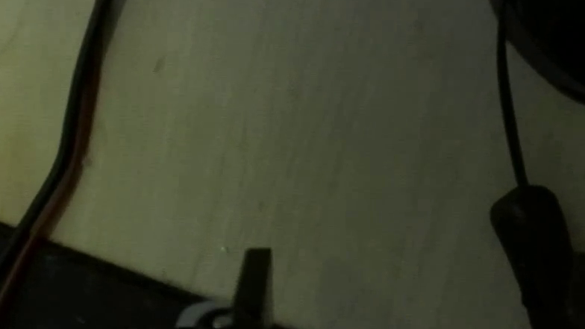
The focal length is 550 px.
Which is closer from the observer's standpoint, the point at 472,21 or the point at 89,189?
the point at 472,21

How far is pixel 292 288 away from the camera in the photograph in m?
0.199

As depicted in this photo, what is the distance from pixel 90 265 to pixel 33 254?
2.1cm

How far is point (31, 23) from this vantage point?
0.198 meters

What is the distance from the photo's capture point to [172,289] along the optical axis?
20.4cm

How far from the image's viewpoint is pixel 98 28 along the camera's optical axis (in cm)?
19.3

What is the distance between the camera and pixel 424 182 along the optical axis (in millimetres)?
189

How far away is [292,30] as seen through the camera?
0.616ft

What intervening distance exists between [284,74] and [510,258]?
0.331 ft

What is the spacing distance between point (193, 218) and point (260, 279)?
0.235 ft

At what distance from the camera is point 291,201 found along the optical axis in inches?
7.68

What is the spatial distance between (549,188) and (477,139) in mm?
31

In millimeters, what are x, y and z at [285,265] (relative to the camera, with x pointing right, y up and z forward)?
(-3, -37, 198)

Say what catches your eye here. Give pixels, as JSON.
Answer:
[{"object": "cord", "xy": [506, 104]}]

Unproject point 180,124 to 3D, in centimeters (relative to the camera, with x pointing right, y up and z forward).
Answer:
(-3.9, 1.4, 19.6)

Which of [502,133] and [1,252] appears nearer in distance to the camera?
[502,133]

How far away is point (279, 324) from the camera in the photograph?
0.202 meters
